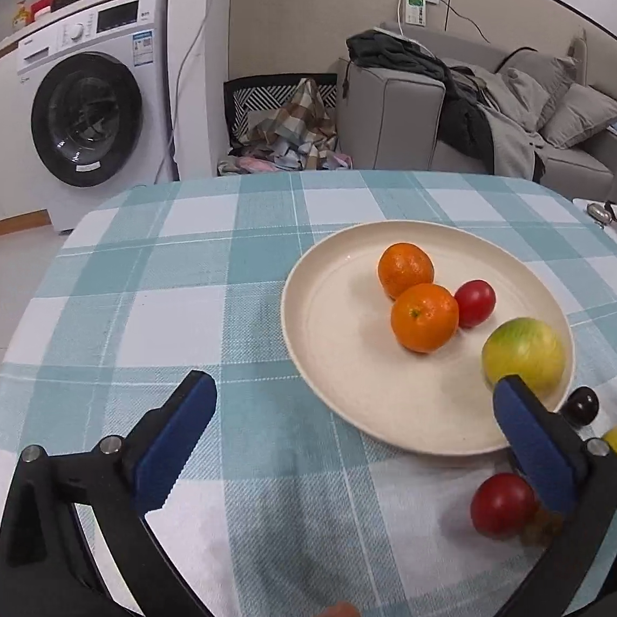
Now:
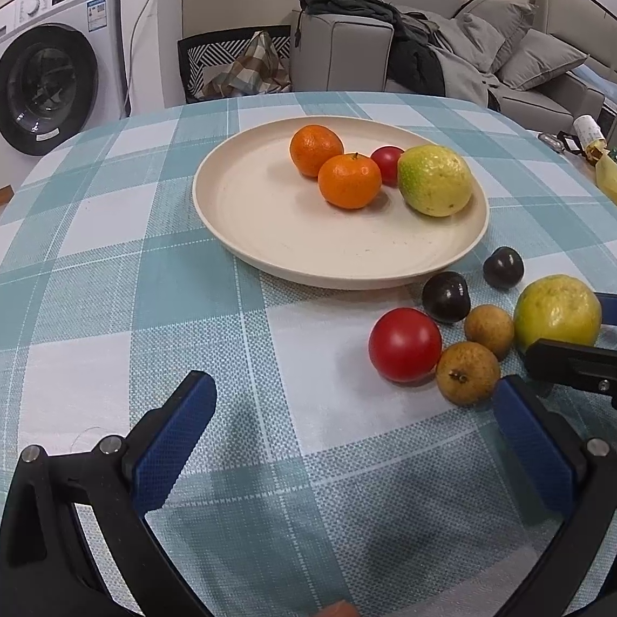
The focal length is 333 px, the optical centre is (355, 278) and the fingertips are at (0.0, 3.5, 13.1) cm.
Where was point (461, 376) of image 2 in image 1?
[551, 528]
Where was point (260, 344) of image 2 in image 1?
[367, 504]
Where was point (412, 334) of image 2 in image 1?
[509, 496]
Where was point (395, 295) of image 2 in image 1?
[490, 458]
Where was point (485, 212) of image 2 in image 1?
[570, 366]
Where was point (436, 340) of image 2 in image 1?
[531, 497]
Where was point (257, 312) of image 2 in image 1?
[360, 468]
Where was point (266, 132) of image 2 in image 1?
[348, 239]
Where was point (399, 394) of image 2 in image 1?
[496, 545]
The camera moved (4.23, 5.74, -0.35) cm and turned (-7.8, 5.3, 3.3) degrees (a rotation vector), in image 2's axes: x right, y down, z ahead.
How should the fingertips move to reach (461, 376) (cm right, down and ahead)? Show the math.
Match in image 1: (551, 528)
Lens distortion: too large to triangulate
Depth by eye ~ 13.1 cm
Right of the camera ~ 4.5 cm
Down from the camera ~ 4.1 cm
From the fingertips = (right, down, depth) - fingertips = (4.5, 4.1, 13.1) - (0.0, 3.5, 13.1) = (4.5, 0.6, 0.0) cm
Is that point where the fingertips would close? maybe
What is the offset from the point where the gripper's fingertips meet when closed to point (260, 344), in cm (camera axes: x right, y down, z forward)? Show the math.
Match in image 1: (367, 504)
Lens distortion: too large to triangulate
Depth by eye ~ 14.8 cm
Right of the camera ~ -4.4 cm
Down from the camera ~ 3.1 cm
From the fingertips = (right, down, depth) - fingertips = (-4.4, 3.1, 14.8) - (0.0, 3.5, 13.1) = (-4.4, -0.4, 1.7) cm
Is that point where the fingertips would close? no
